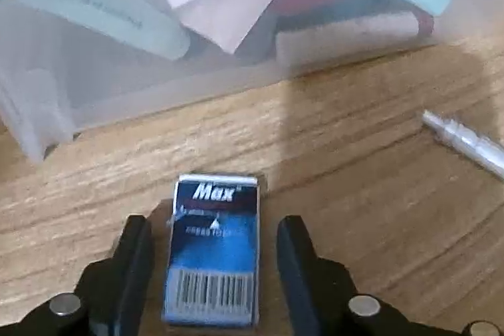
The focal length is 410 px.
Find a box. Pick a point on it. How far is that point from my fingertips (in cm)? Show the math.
Where the fingertips would meet: pixel (215, 232), depth ≈ 13.1 cm
Box: pixel (214, 258), depth ≈ 11.7 cm
Ahead = object depth - fingertip depth = 11.7 - 13.1 = -1.4 cm
Right of the fingertips ≈ 0.0 cm
Down from the fingertips ≈ 0.5 cm
Straight-line distance = sqrt(ahead^2 + right^2 + down^2) = sqrt((-1.4)^2 + 0.0^2 + 0.5^2) = 1.5 cm
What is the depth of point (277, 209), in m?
0.135
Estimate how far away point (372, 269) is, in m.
0.122
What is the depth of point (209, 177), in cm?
13.3
